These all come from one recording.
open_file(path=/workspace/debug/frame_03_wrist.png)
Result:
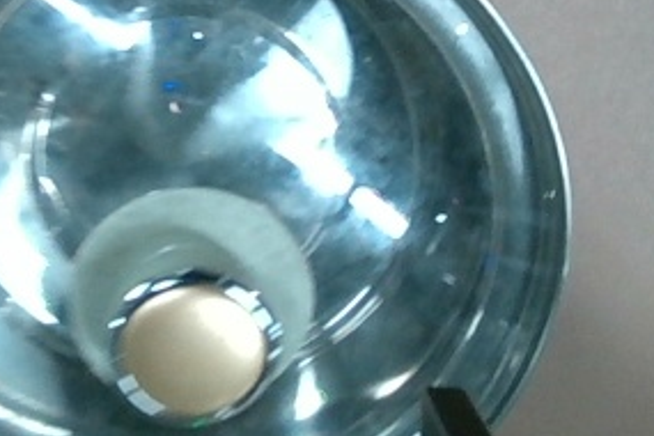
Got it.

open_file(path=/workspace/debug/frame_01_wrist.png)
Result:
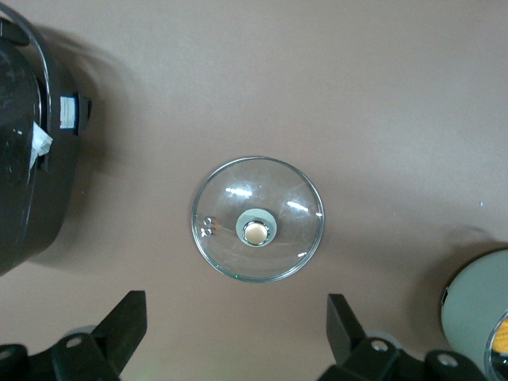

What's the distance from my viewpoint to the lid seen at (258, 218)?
52.3 cm.
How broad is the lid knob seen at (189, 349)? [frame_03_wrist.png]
3.5 cm.
